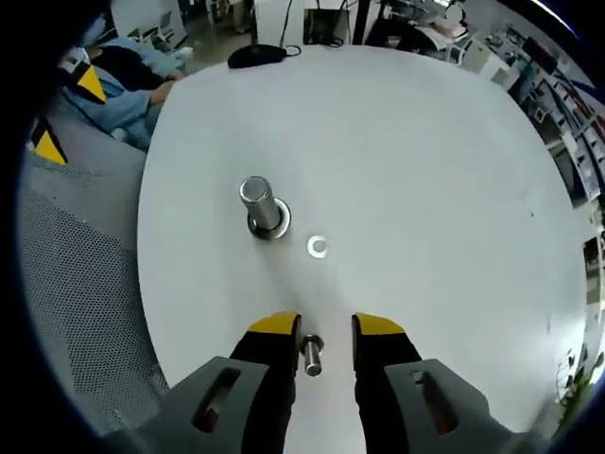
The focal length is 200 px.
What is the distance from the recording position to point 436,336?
0.510 ft

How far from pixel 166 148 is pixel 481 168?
18.38 inches

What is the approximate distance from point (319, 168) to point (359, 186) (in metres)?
0.045

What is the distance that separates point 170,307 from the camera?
0.149 m

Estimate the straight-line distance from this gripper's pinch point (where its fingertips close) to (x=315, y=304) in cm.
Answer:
3.8

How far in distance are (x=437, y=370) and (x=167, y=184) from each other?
0.924 feet

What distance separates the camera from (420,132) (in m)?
0.231

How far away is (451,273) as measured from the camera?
0.576ft

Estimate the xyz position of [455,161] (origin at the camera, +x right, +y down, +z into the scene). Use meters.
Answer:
(0.193, -0.094, 0.222)

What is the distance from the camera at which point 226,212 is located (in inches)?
7.15

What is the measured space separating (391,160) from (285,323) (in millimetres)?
201

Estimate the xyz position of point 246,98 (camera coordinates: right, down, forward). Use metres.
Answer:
(-0.103, -0.188, 0.234)

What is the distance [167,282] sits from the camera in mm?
156

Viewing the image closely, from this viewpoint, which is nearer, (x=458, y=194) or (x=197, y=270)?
(x=197, y=270)

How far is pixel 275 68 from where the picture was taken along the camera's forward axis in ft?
0.869

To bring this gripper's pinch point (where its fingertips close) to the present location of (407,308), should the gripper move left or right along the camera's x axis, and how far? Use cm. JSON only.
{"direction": "right", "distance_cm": 7.3}

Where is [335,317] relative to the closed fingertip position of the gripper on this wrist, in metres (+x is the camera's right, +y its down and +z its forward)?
(0.004, 0.021, 0.032)

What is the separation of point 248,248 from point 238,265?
0.018 m

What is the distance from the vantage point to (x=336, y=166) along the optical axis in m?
0.203

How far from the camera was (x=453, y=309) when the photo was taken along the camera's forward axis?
0.164 m

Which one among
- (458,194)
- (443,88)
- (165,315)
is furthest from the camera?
(443,88)

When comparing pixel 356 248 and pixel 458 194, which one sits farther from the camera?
pixel 458 194

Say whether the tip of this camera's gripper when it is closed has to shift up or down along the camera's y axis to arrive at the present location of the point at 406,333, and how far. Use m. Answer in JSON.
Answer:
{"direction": "down", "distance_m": 0.043}

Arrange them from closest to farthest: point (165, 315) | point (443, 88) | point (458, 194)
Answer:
point (165, 315) < point (458, 194) < point (443, 88)

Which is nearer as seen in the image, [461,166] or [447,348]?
[447,348]

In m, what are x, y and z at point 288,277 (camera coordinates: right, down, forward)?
(-0.024, 0.042, 0.167)

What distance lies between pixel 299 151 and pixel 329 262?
0.121 metres
